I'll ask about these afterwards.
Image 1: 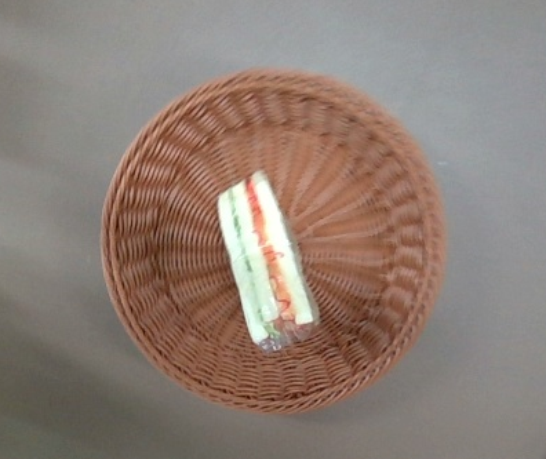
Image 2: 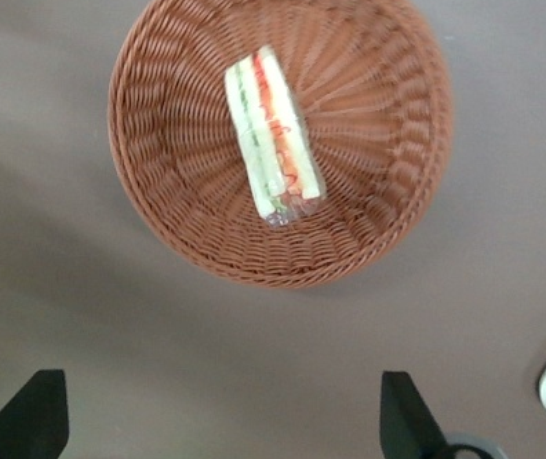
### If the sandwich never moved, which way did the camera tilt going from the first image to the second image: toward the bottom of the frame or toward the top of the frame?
toward the bottom of the frame

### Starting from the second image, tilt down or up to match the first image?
up

